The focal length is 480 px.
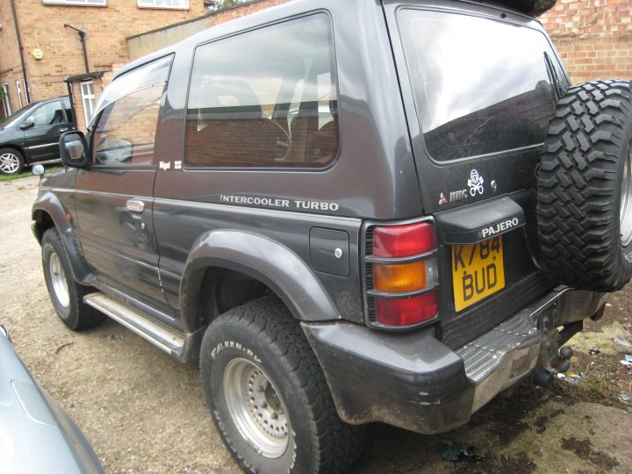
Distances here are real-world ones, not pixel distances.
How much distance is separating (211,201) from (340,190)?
79 cm

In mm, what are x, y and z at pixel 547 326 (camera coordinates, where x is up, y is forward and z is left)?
(-407, 2184, -1056)

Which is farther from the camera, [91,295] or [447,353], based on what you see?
[91,295]

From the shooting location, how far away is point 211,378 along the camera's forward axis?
236 cm

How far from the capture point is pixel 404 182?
1.61 metres

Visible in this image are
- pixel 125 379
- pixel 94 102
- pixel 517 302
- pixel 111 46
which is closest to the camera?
pixel 517 302

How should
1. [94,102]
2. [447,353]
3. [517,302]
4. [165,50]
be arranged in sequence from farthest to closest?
1. [94,102]
2. [165,50]
3. [517,302]
4. [447,353]

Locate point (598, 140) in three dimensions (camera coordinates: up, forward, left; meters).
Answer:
(0.37, 1.82, -1.07)

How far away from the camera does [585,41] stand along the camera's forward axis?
564 cm

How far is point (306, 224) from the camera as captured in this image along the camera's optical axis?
1.82 metres

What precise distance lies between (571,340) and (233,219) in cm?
264

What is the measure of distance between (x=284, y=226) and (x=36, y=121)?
43.4 feet

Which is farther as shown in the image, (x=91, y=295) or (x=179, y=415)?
(x=91, y=295)

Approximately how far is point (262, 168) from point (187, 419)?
167 cm

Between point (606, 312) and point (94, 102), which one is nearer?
point (606, 312)

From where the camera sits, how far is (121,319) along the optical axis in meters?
3.12

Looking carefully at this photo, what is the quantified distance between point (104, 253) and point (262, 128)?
176 cm

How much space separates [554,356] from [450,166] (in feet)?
3.70

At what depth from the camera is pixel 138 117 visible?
2.86m

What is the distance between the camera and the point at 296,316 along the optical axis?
1858 millimetres

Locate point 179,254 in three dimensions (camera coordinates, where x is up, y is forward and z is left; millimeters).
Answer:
(-88, 2465, 703)

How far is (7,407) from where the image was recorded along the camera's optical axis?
1524 mm

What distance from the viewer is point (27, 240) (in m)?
7.11
